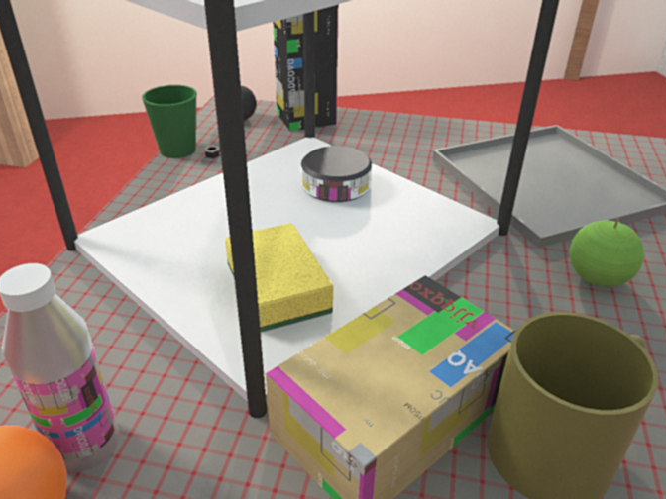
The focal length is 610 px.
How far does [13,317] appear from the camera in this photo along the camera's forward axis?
0.364m

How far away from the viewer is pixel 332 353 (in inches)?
17.32

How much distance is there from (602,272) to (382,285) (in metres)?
0.208

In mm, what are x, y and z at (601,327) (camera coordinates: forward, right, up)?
(427, 186, -54)

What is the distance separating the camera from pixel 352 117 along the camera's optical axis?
3.072 feet

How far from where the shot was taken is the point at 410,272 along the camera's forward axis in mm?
609

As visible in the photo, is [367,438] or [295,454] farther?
[295,454]

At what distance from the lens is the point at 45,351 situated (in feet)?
1.216

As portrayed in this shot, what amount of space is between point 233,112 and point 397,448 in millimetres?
229

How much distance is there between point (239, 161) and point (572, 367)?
0.292 metres

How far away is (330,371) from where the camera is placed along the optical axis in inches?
16.77

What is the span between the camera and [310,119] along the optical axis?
0.834 metres

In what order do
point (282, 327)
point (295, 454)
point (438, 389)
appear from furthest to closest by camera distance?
point (282, 327) > point (295, 454) > point (438, 389)

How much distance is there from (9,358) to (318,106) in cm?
60.9

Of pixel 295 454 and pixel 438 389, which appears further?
pixel 295 454

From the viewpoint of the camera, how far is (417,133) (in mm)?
893

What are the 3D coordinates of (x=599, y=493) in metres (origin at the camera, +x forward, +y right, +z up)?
(0.418, 0.181, -0.166)

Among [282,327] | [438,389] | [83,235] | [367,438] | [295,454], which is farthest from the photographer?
[83,235]

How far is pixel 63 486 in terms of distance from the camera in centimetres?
38.9

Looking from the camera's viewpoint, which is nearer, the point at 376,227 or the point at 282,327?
the point at 282,327

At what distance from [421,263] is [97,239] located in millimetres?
344

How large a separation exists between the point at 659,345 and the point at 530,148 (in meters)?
0.378

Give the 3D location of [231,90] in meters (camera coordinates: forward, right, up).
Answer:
(0.319, -0.053, 0.084)
